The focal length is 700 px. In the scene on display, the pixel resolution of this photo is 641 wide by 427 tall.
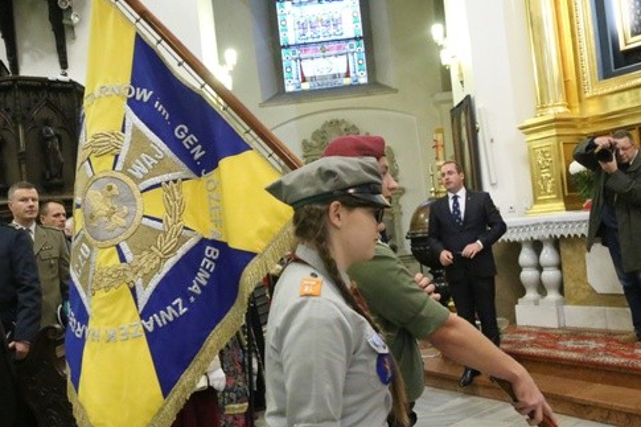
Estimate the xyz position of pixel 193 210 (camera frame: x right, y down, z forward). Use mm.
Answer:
(-486, -10, 2639)

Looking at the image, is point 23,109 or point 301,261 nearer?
point 301,261

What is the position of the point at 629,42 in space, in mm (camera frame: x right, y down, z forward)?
(2831, -1560, 6593)

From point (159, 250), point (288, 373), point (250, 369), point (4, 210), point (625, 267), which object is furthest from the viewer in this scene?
point (4, 210)

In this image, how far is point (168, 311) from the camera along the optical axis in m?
2.53

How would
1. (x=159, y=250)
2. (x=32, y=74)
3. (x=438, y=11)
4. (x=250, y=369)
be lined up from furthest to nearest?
1. (x=438, y=11)
2. (x=32, y=74)
3. (x=250, y=369)
4. (x=159, y=250)

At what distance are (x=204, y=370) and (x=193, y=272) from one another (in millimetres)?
360

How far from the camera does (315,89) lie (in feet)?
43.7

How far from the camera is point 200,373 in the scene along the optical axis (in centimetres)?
248

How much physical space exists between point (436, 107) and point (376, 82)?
1.25 m

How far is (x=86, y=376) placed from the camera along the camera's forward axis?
8.39 feet

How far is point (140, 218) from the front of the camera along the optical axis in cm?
261

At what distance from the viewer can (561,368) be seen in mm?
4985

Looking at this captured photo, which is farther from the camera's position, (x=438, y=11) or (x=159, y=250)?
(x=438, y=11)

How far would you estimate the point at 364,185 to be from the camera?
4.46 ft

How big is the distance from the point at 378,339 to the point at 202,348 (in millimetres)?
1315

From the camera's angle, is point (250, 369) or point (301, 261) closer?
point (301, 261)

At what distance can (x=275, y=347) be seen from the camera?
1332 mm

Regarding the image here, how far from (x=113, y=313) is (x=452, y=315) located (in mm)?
1401

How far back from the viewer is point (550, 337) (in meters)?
5.85

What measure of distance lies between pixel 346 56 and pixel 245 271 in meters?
11.5

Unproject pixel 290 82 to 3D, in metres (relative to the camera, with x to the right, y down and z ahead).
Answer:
(-0.59, -2.51, 13.45)

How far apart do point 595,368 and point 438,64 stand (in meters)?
9.32
